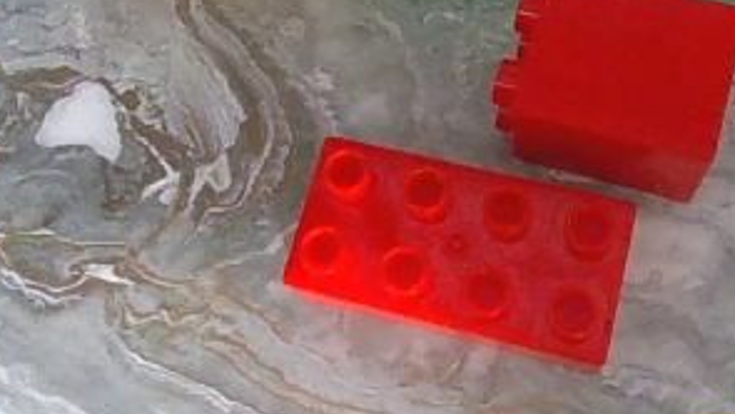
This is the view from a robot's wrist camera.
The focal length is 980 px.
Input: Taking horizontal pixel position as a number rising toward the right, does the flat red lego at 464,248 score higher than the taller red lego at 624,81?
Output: No
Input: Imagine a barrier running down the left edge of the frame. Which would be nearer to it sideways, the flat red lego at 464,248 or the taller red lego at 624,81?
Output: The flat red lego
